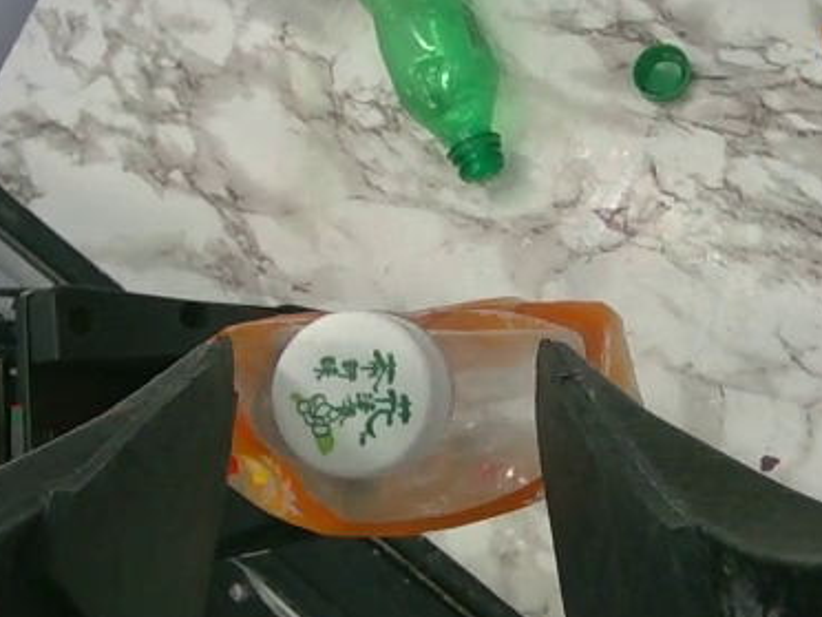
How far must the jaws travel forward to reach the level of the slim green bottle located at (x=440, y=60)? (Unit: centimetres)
Roughly 31.0 cm.
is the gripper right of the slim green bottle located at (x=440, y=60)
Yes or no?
No.
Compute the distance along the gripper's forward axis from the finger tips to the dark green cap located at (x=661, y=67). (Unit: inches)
Something like 11.7 in.
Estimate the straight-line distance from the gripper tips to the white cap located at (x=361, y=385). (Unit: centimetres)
I'd put it at 0.5 cm.
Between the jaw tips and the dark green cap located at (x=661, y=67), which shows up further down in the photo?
In the photo, the jaw tips appear further down.
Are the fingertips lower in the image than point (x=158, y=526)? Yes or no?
No.
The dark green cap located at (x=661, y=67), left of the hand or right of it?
Right, no doubt.
